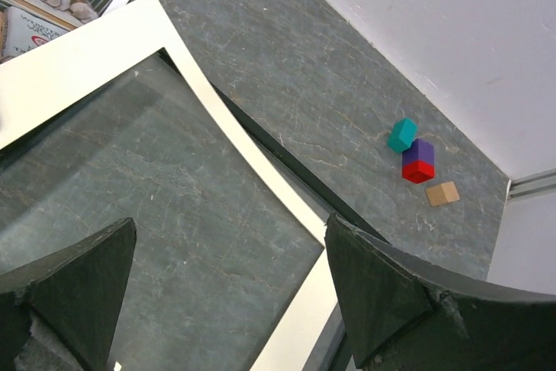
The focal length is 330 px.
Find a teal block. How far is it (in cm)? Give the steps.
Pixel: (404, 131)
Edge pixels: (395, 151), (410, 119)
Size in pixels = sqrt((410 - 395)^2 + (151 - 119)^2) = 35 px
Actual size: about 5.7 cm
Depth = focal length * actual size / size in pixels = 330 * 5.7 / 35 = 53.7 cm
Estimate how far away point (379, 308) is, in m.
0.09
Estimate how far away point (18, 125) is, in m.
0.26
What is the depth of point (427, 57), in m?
0.58
